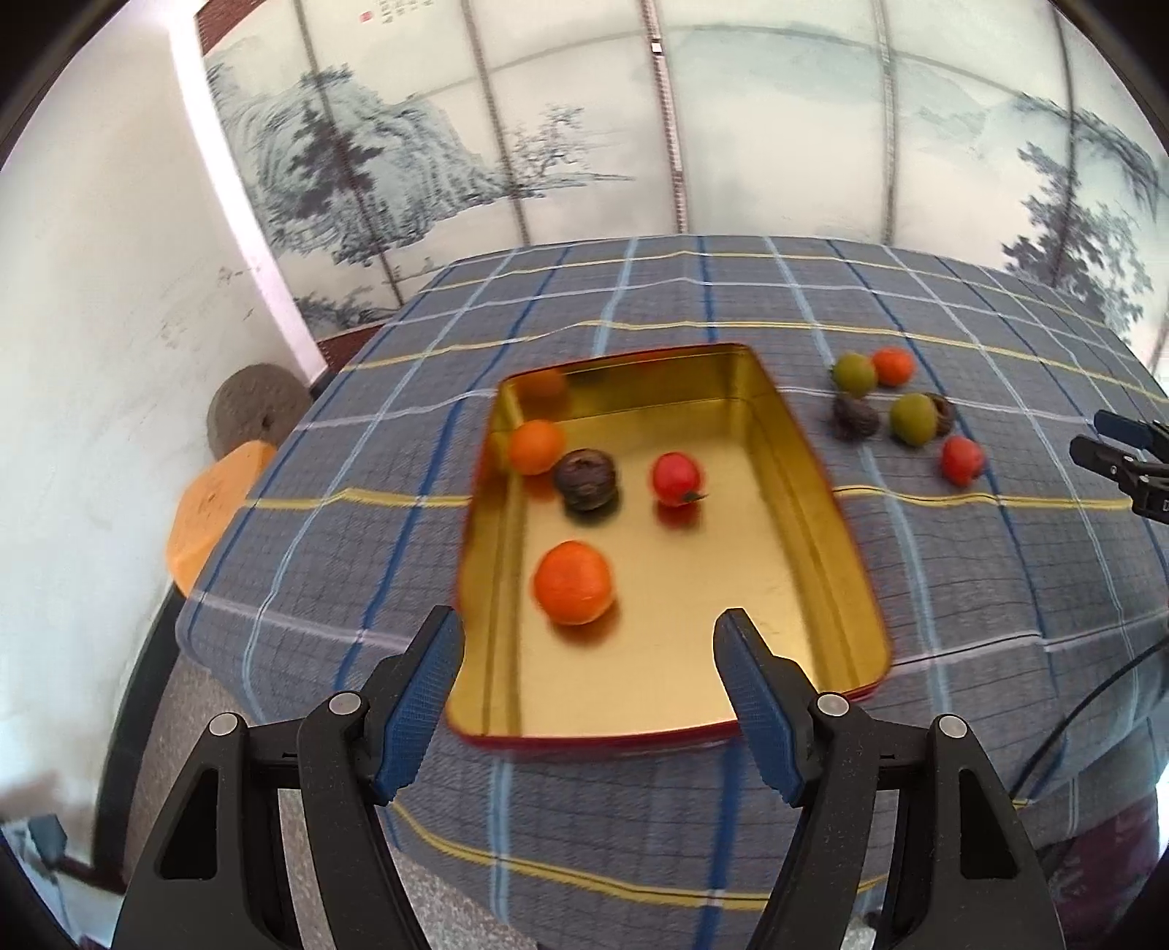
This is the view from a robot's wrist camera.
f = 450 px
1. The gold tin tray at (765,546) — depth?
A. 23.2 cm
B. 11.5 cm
A
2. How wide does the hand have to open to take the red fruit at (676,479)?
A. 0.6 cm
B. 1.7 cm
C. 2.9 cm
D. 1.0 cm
C
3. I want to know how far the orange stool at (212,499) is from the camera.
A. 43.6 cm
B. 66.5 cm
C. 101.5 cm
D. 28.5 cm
B
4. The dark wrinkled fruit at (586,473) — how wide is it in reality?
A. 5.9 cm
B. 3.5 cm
B
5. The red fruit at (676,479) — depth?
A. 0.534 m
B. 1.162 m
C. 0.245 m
C
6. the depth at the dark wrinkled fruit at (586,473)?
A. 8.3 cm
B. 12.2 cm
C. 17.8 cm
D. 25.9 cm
D
